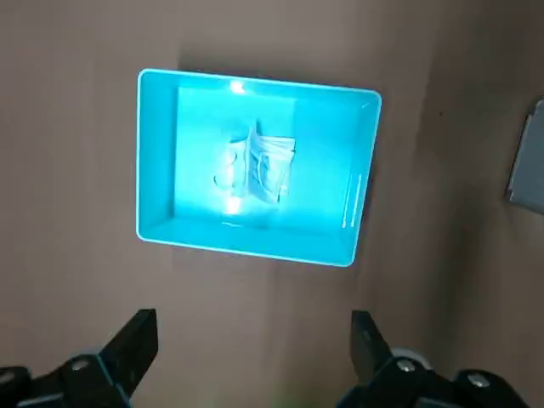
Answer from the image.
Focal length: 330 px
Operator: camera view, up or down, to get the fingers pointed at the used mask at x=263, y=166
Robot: Up
